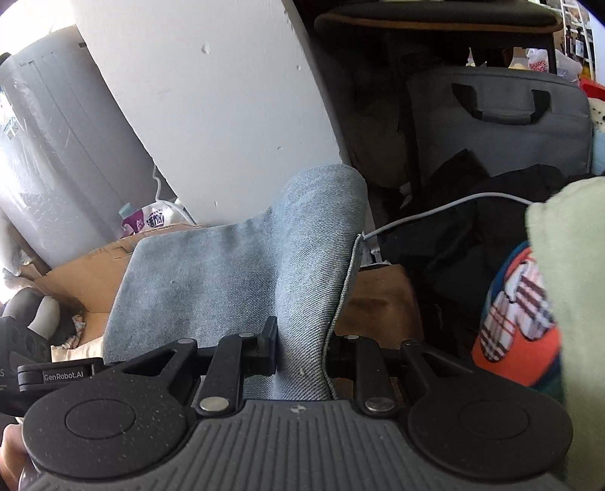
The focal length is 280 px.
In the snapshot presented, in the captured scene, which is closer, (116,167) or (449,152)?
(449,152)

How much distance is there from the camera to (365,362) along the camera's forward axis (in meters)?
0.081

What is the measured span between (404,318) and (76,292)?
957 millimetres

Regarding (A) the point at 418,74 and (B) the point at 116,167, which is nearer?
(A) the point at 418,74

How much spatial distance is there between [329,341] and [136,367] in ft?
0.232

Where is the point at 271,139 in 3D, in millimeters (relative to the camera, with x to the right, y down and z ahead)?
(-33, -140, 314)

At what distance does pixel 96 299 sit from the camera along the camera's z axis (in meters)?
0.706

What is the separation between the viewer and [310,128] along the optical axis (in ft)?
0.987

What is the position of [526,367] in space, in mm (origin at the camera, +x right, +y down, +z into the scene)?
(121, 59, 103)

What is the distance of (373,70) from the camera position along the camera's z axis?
532 mm

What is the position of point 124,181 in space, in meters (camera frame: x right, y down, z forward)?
(-0.464, -0.200, 0.626)

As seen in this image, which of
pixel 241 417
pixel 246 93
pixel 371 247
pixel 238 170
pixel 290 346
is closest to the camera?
pixel 241 417

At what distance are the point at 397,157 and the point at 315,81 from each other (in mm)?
333

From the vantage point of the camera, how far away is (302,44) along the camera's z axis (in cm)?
23.1

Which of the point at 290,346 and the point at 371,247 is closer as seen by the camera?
the point at 290,346

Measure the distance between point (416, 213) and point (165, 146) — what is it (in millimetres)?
412

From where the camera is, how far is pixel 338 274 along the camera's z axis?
11.7 cm

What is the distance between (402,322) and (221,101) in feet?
1.084

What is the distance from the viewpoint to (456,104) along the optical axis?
1.232 ft

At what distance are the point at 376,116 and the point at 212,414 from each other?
0.616 meters

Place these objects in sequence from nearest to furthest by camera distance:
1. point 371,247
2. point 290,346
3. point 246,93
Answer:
point 290,346 < point 246,93 < point 371,247

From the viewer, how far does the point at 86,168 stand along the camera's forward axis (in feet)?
1.685

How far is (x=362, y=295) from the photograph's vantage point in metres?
0.342
